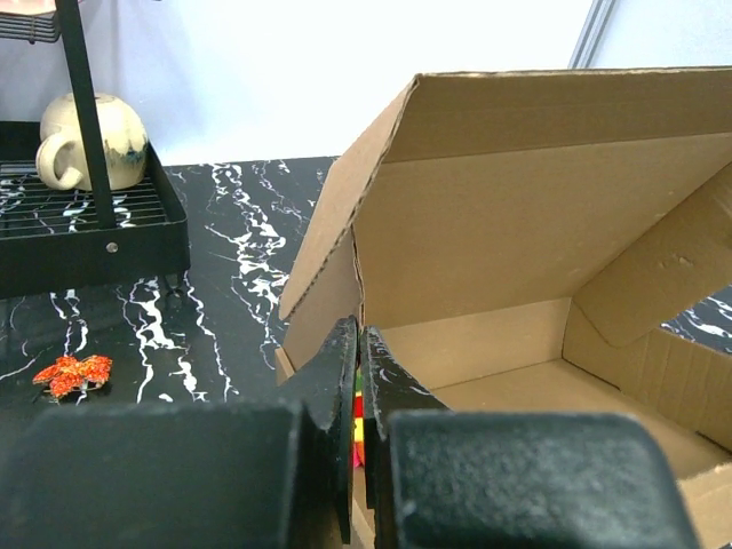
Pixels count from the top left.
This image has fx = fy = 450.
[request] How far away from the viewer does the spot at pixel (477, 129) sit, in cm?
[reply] 15.9 cm.
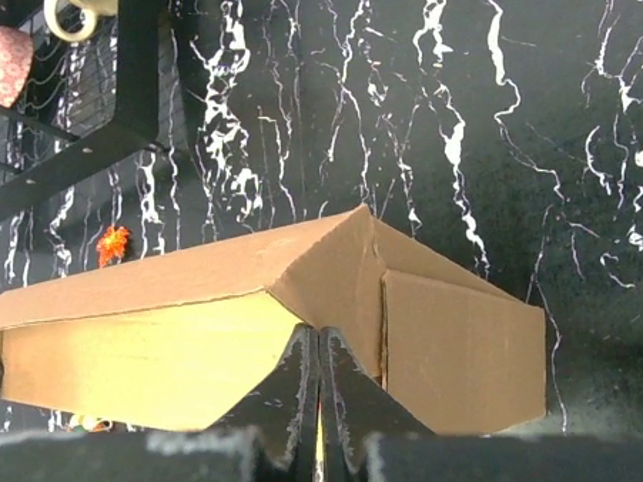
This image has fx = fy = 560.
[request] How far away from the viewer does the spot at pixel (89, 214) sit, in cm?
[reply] 62.1 cm.
